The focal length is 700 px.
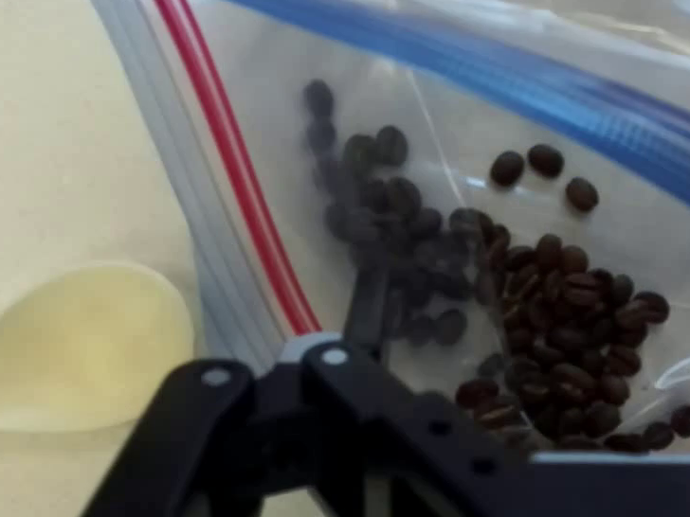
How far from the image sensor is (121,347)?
16.6 cm

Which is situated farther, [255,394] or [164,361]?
[164,361]

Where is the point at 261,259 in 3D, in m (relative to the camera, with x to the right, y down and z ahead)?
(-0.021, 0.000, 0.178)

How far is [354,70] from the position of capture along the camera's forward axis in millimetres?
182

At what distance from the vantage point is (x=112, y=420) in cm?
16.6

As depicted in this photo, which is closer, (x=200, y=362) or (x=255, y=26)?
(x=200, y=362)

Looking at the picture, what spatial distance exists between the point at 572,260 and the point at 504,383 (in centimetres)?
4.0

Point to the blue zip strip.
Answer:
(527, 89)

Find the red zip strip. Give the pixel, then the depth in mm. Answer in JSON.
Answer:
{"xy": [230, 149], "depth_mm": 178}

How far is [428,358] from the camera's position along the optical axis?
7.17 inches

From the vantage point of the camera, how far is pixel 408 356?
181 mm

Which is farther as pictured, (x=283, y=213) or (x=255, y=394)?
(x=283, y=213)

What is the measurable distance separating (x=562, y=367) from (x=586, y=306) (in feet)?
0.059

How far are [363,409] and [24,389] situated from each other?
0.097 metres

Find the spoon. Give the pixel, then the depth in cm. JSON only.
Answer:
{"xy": [82, 352], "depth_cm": 16.5}

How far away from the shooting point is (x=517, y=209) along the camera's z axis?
191 millimetres

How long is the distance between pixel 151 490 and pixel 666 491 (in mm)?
66

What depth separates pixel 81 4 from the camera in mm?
176

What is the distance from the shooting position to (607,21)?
19.6cm

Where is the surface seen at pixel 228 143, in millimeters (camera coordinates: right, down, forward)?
(-29, -29, 178)
